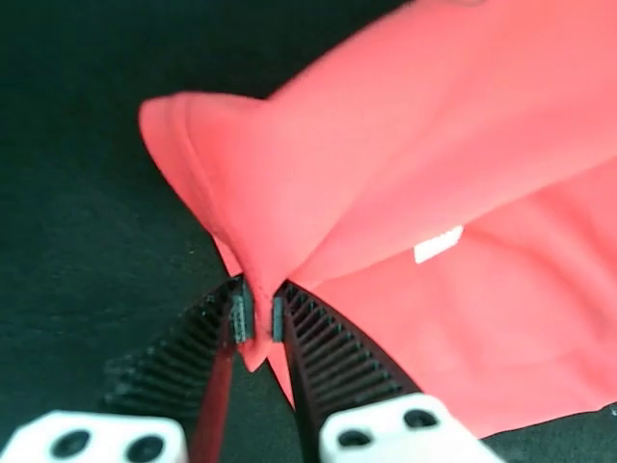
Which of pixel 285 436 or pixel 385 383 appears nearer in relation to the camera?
pixel 385 383

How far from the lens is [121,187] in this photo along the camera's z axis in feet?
0.517

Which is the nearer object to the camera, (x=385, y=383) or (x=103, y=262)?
(x=385, y=383)

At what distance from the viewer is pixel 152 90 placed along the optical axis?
0.482 feet

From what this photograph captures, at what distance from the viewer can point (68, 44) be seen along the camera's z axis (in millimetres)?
143

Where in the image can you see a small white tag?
(439, 244)

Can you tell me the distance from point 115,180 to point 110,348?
70 millimetres

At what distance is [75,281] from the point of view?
0.554 feet

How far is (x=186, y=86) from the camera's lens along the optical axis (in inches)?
5.77

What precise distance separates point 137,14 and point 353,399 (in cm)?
13.0

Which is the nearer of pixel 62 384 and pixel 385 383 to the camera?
pixel 385 383

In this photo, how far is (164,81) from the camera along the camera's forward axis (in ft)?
0.479

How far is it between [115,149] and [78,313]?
0.068 metres

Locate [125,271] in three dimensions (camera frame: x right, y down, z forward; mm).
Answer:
(-65, 17, 167)

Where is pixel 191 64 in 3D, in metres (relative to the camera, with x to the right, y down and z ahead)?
(-0.035, -0.053, 0.144)

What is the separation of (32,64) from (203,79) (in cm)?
5.7

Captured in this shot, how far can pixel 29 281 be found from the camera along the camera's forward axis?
0.554 feet

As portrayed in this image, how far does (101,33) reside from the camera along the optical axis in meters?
0.142
